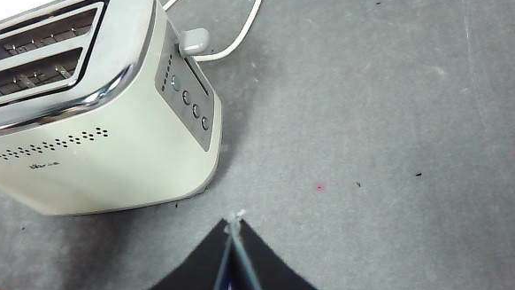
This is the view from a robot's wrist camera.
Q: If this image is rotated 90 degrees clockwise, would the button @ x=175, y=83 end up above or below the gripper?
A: Above.
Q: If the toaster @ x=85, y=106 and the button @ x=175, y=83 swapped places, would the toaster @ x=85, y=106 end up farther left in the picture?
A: No.
